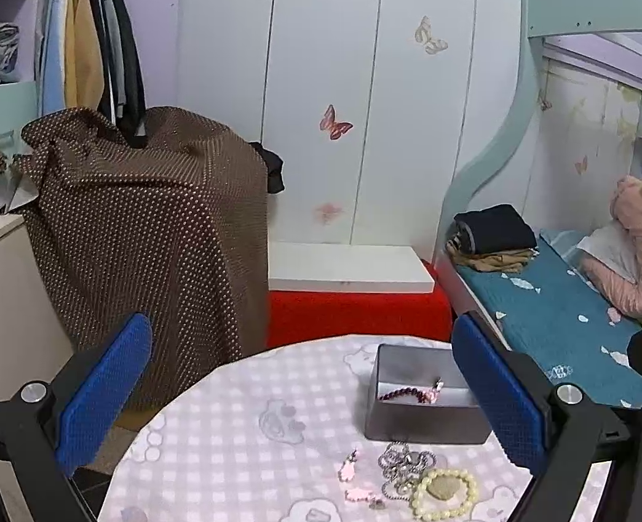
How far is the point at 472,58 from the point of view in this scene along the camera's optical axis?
4.091 feet

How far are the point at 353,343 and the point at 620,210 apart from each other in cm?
134.5

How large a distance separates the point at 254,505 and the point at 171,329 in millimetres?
553

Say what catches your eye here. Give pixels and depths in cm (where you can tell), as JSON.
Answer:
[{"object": "silver chain", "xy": [403, 464]}, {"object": "round checked table", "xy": [228, 464], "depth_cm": 33.5}, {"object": "brown dotted cloth", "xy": [154, 236], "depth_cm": 69.9}, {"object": "pale green bead bracelet", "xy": [446, 485]}, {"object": "dark red bead bracelet", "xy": [403, 391]}]

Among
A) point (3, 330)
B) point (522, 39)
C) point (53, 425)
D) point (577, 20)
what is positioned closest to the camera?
point (53, 425)

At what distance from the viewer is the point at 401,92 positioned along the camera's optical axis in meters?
1.305

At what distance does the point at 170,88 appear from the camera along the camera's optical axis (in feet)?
3.900

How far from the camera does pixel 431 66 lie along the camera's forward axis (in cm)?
126.2

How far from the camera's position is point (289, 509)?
297mm

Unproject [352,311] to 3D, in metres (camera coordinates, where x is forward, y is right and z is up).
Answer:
(1.302, 0.110, -0.176)

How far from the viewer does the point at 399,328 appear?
135.3cm

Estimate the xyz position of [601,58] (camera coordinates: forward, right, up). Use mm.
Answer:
(1188, 1315, 853)

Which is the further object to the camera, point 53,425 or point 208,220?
point 208,220

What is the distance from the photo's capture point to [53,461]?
0.156ft

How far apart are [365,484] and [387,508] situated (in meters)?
0.036

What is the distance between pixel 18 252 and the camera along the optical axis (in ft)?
2.102

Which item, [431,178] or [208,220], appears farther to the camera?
[431,178]

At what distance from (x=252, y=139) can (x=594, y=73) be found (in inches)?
62.91
